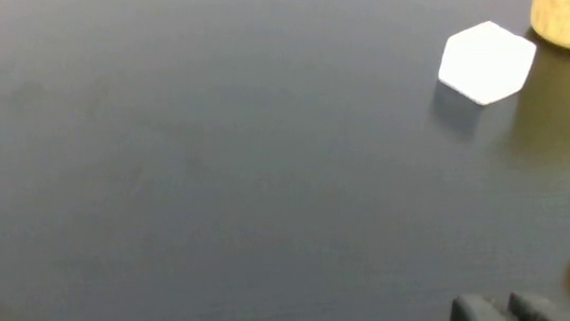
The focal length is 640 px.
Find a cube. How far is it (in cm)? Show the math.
Position in the image: (488, 59)
Edge pixels: (447, 43), (524, 83)
Apparent size = √((524 − 447)² + (83 − 43)²) = 87 px
True size ≈ 4.7 cm
Depth = focal length × true size ÷ apparent size = 640 × 4.7 ÷ 87 = 34.6 cm
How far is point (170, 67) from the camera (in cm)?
37.0
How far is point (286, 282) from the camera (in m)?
0.246
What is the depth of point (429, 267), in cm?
25.4
